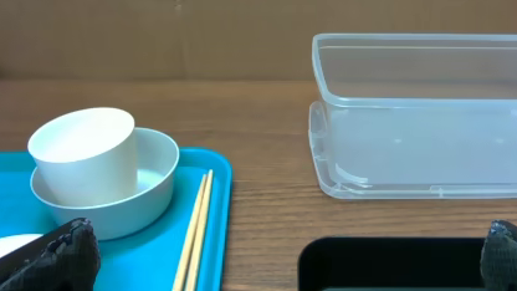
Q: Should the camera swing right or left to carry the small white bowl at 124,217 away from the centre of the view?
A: right
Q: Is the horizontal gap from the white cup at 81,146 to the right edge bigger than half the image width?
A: yes
